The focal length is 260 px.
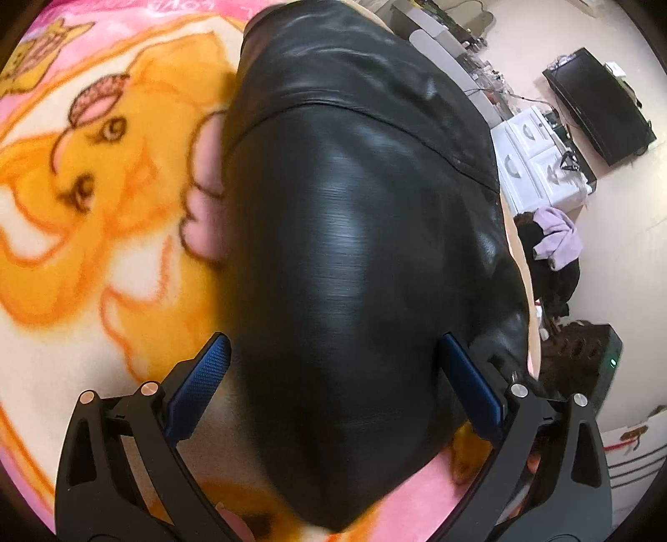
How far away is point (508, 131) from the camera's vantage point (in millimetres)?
1022

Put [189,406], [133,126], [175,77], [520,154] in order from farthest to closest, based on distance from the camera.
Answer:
[520,154], [175,77], [133,126], [189,406]

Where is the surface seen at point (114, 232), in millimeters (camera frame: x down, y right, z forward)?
(-17, -116, 98)

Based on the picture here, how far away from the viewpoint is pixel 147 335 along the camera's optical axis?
0.096 m

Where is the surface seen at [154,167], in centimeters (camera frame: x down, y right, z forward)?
(-6.0, -10.9, 12.1)

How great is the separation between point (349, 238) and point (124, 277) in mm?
111

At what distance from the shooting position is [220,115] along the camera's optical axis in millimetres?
160

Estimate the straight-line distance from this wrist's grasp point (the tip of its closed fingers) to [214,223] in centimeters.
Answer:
9.0

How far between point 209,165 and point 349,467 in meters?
0.180

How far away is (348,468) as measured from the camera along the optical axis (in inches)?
3.04

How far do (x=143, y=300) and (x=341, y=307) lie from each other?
0.097 meters

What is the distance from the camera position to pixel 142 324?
96mm

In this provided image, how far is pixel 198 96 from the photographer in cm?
15.3

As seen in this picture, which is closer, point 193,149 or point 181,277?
point 181,277

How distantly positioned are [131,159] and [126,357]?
0.379 feet

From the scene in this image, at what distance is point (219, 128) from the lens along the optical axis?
0.512 ft

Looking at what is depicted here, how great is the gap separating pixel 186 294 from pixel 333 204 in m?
0.087

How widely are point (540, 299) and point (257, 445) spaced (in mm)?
1256

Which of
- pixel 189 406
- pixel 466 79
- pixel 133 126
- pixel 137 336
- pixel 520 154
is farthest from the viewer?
pixel 466 79

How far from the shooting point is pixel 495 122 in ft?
3.529

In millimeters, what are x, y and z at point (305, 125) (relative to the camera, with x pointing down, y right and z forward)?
(-55, -11, 90)

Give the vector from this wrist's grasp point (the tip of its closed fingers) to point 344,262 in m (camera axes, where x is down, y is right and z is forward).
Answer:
(-0.036, 0.004, -0.046)

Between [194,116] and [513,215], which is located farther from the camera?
[513,215]

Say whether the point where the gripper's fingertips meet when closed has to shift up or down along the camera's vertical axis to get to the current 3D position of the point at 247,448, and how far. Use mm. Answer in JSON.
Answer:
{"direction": "down", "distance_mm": 55}

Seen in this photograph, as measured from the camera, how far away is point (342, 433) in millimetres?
78

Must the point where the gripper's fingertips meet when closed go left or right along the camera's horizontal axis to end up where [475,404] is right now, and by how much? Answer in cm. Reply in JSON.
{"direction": "right", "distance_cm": 5.1}

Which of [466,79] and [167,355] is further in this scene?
[466,79]
